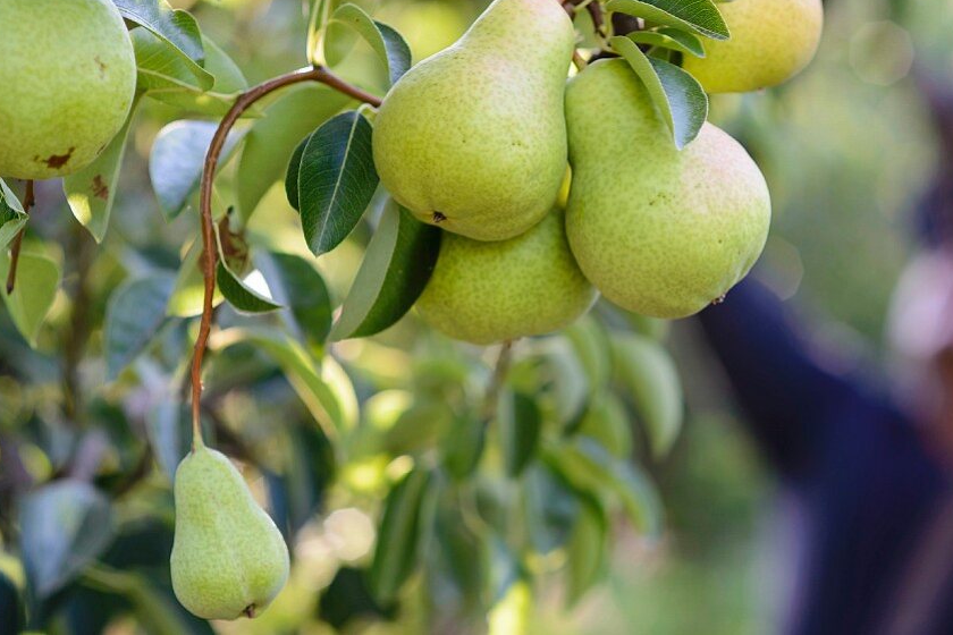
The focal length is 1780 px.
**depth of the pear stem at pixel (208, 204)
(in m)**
0.588

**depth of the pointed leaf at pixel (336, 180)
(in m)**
0.623

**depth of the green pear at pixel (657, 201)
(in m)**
0.591

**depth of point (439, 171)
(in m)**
0.575

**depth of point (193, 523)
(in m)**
0.567

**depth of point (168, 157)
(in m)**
0.699

